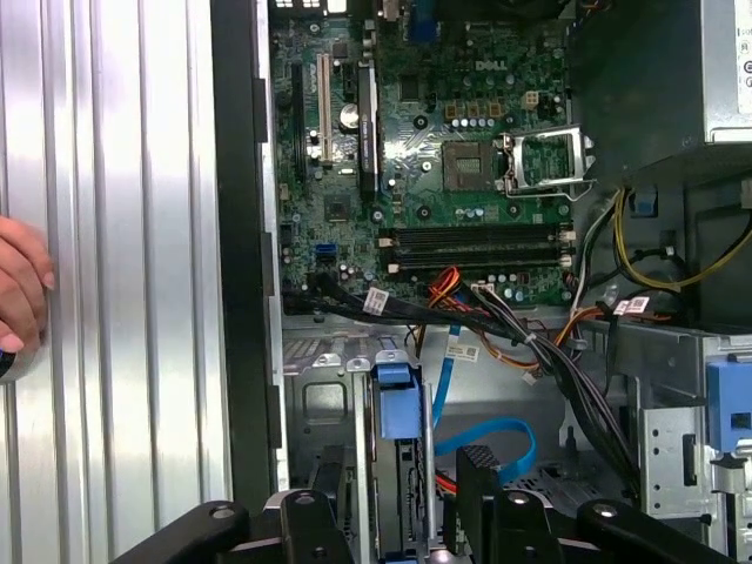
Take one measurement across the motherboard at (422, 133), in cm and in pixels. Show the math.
Physical size: about 21.1 cm
Opposite edges: (422, 42), (422, 299)
Apparent size = 299 - 42 = 257 px
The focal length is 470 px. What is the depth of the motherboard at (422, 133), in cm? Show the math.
Distance from the camera = focal length * physical size / apparent size = 470 * 21.1 / 257 = 38.6 cm
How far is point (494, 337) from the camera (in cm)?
40.2
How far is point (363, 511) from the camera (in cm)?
25.0
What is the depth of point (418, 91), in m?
0.384
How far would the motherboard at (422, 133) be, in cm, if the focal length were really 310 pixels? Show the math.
Distance from the camera = focal length * physical size / apparent size = 310 * 21.1 / 257 = 25.5 cm
